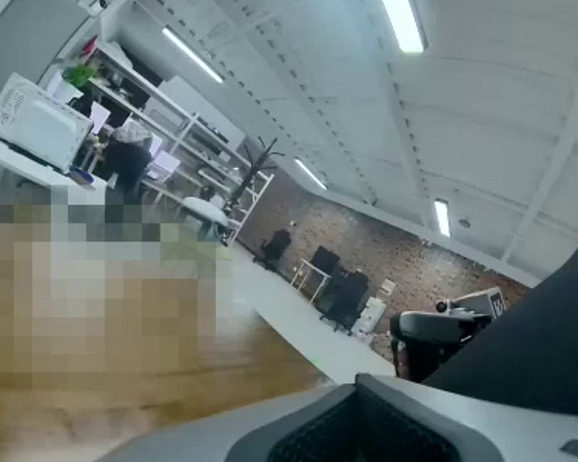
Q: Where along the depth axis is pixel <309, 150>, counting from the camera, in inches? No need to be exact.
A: I'd estimate 206 inches.
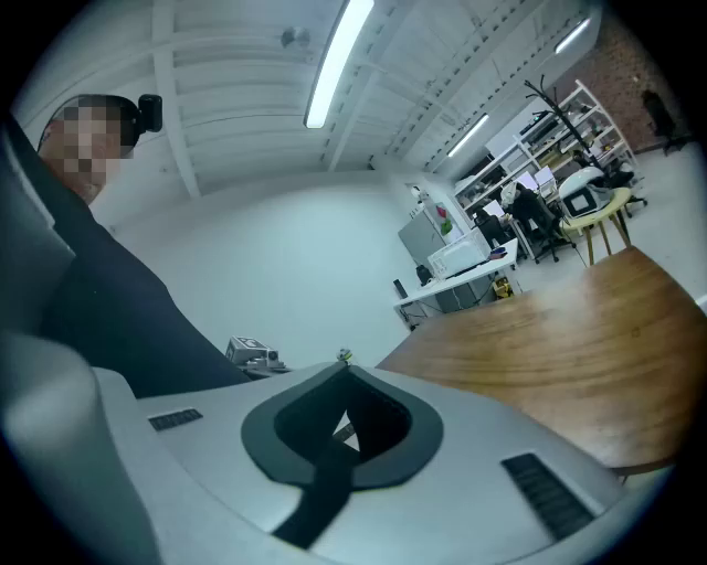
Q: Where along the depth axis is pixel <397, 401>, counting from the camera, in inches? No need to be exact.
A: I'd estimate 3 inches.
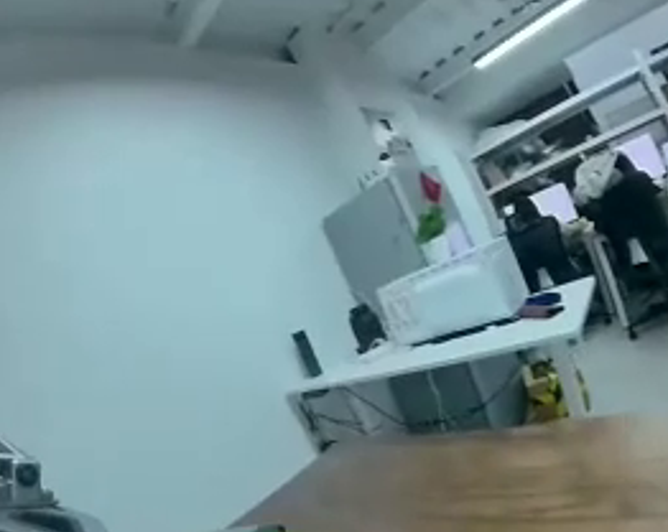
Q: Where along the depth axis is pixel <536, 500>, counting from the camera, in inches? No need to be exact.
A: I'd estimate 16 inches.
